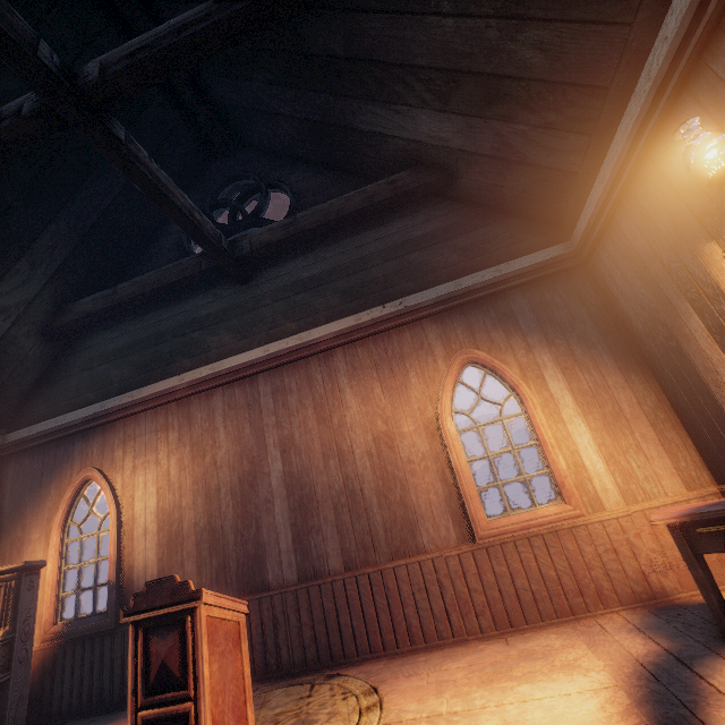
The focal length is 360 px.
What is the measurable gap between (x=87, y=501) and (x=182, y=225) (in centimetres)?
443

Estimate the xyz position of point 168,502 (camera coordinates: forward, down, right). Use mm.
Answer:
(5230, 2019, -2803)

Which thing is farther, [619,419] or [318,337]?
[318,337]

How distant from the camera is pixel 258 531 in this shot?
4.77 metres

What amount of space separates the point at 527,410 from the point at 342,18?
16.3 feet

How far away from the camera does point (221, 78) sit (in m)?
5.99

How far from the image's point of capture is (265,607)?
440cm

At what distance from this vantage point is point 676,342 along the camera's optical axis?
367cm

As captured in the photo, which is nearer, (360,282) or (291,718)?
(291,718)

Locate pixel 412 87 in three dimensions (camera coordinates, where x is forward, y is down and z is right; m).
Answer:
(4.38, -3.32, 0.61)

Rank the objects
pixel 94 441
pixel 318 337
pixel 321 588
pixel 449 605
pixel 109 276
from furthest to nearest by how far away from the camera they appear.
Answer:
pixel 109 276 > pixel 94 441 > pixel 318 337 > pixel 321 588 > pixel 449 605

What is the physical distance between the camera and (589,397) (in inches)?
170

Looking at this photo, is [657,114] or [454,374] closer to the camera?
[657,114]

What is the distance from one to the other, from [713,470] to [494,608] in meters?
2.68

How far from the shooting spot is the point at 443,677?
314 cm

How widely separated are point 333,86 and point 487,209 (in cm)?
277

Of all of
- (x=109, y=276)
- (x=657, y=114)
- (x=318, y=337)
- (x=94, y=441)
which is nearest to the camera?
(x=657, y=114)

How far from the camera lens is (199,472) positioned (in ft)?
17.3

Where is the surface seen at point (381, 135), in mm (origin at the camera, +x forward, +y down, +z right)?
(5309, -3326, 274)

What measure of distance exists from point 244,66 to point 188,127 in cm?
207

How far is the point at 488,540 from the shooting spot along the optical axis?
4.05m

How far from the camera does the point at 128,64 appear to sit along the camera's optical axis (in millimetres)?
3305

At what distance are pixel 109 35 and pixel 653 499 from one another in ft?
31.0
